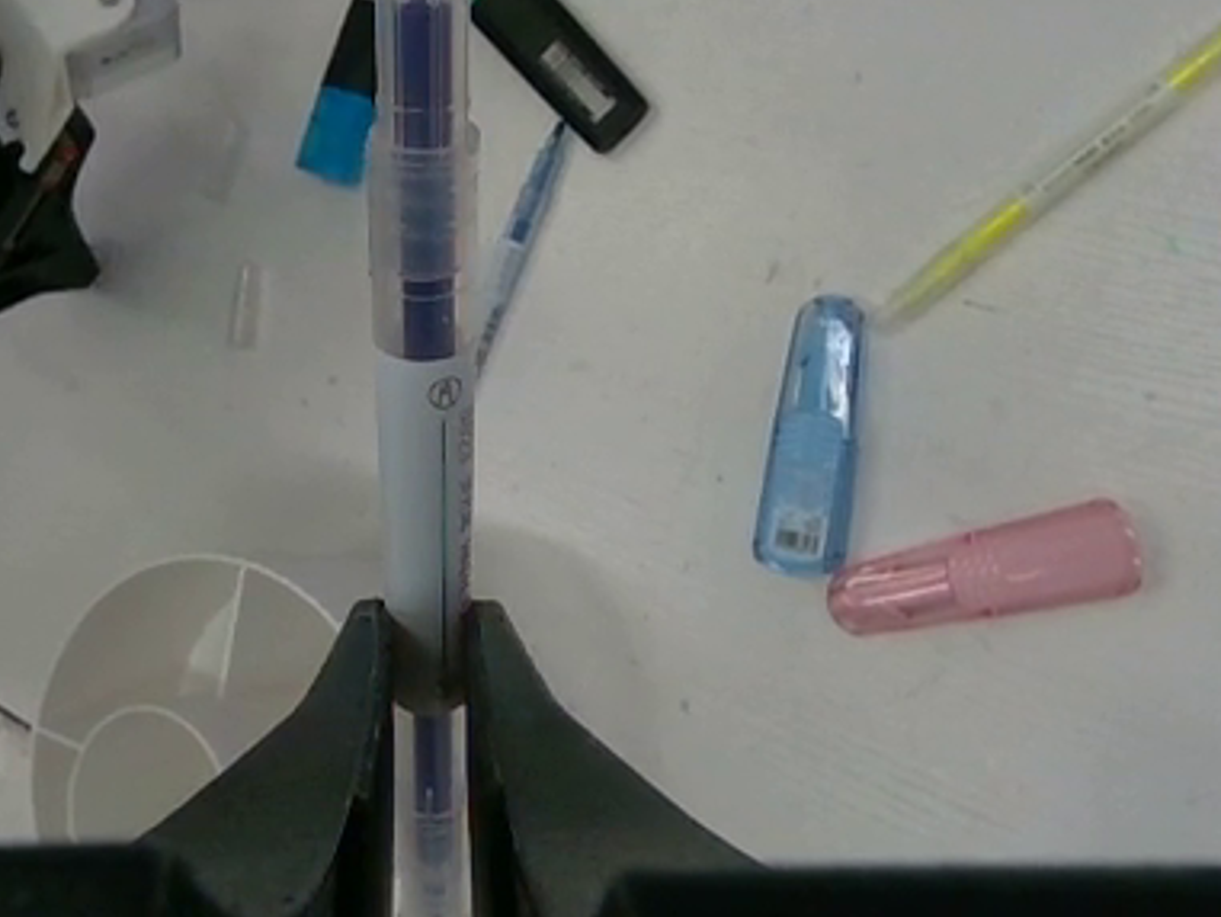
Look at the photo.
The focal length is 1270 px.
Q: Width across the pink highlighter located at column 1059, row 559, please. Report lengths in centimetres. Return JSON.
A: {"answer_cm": 2.5}
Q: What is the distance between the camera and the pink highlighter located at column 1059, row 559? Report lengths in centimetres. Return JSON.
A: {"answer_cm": 34.9}
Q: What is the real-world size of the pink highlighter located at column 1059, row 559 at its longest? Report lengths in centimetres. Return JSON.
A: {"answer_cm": 8.4}
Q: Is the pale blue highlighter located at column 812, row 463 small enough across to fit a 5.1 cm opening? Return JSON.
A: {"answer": true}
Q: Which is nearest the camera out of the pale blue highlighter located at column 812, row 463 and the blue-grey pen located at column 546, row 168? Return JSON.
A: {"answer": "pale blue highlighter"}
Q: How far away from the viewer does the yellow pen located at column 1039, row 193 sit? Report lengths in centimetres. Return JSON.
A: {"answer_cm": 36.3}
